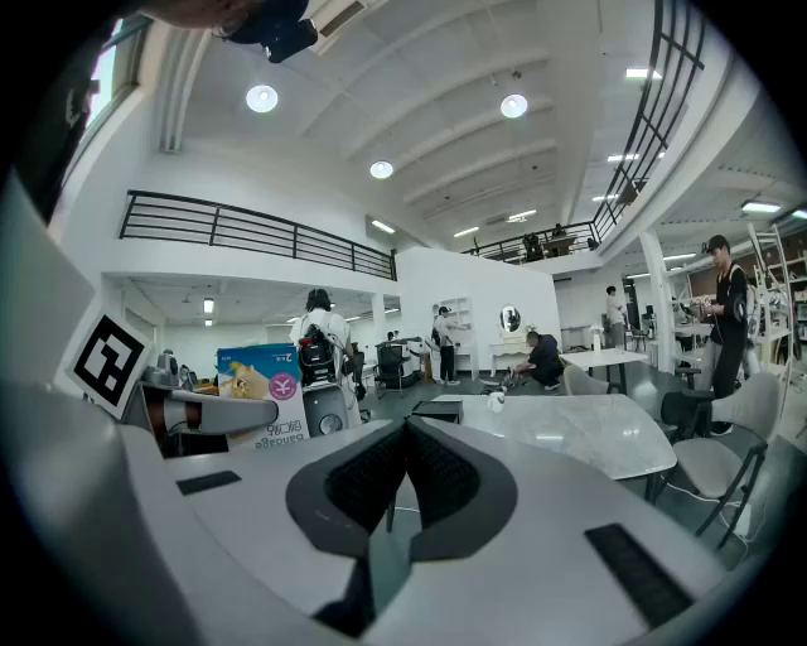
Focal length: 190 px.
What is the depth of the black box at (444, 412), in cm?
95.0
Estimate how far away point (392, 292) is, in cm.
541.8
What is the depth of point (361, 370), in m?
2.632
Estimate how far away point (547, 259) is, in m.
4.568
